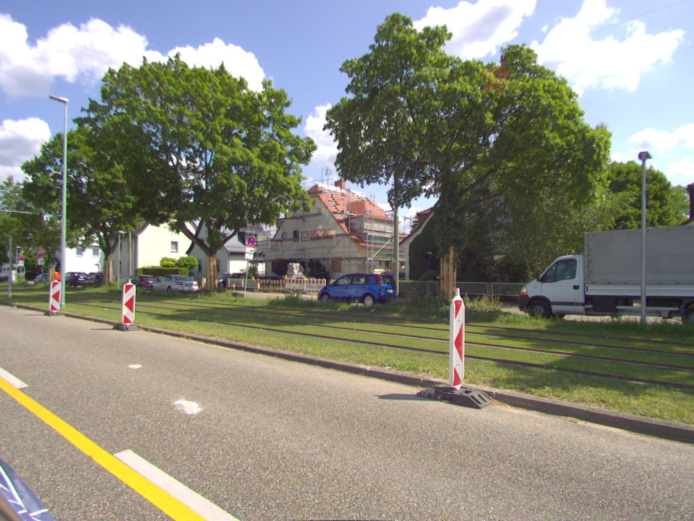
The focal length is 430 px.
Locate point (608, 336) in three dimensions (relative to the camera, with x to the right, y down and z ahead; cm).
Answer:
(621, 175, 1030)

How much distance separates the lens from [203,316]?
15842mm

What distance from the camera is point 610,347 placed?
8926 millimetres

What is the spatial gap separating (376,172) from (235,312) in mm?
7722

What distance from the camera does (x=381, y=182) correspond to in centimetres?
1945

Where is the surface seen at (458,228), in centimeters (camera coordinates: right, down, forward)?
(427, -119, 1657)

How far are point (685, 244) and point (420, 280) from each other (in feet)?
61.1

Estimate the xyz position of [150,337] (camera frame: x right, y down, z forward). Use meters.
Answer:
(-5.02, 1.90, 11.06)

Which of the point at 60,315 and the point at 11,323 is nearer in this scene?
the point at 11,323

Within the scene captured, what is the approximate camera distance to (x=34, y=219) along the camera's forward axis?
1806 inches

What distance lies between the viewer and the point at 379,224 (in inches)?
1577

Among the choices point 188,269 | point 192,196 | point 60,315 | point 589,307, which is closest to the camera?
point 589,307

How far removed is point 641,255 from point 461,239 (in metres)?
5.83

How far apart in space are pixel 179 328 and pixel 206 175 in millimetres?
17853

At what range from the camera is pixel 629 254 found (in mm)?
12537

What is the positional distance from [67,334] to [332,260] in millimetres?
28020

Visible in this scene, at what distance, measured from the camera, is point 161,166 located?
24.9 m

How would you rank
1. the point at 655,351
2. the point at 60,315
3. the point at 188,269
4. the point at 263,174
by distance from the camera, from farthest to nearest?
1. the point at 188,269
2. the point at 263,174
3. the point at 60,315
4. the point at 655,351

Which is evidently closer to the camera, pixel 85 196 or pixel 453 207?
pixel 453 207

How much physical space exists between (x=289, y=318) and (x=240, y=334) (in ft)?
14.0

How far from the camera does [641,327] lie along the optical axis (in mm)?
10872

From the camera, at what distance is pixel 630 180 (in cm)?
3786

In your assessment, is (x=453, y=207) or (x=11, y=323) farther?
(x=453, y=207)
